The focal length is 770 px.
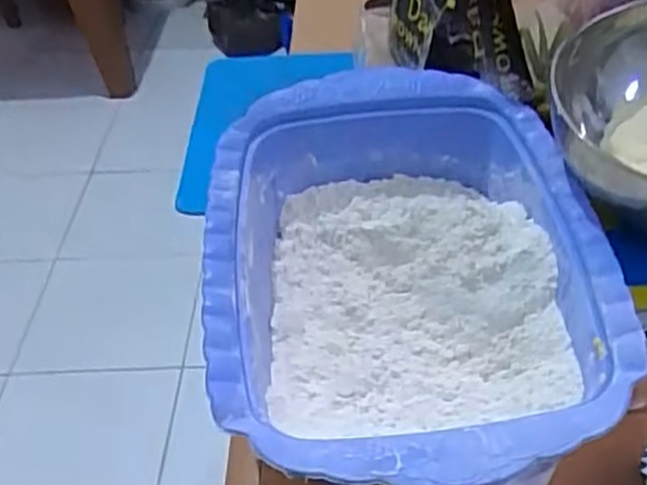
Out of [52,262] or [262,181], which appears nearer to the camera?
[262,181]

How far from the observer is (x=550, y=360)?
1.099 ft

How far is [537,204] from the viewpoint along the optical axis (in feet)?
1.249

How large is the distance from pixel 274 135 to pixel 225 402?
0.617ft

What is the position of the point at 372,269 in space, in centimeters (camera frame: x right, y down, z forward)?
(2.7, 1.5, 40.5)

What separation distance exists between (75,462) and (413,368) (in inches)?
49.70

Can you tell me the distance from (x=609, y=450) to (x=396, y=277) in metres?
0.136

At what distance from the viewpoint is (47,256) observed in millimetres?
1755

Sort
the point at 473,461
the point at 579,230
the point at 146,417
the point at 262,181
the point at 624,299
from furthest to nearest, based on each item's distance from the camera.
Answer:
the point at 146,417
the point at 262,181
the point at 579,230
the point at 624,299
the point at 473,461

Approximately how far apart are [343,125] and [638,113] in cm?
16.3

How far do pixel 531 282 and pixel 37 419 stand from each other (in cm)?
130.1

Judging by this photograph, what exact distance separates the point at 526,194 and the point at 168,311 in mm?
1481

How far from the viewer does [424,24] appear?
0.528 metres

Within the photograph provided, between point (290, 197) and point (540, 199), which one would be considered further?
point (290, 197)

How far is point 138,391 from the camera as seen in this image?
141.0cm

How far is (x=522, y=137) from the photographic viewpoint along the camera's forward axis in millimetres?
423

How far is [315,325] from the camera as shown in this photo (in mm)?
379

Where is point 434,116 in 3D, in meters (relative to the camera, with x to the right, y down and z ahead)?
(0.064, -0.071, 0.442)

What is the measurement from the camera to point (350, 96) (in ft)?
1.452

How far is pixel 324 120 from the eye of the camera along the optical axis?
0.445 metres

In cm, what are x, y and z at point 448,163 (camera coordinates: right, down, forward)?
(7.4, -4.6, 45.1)

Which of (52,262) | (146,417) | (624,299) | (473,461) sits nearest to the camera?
(473,461)

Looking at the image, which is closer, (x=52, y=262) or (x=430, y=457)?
(x=430, y=457)
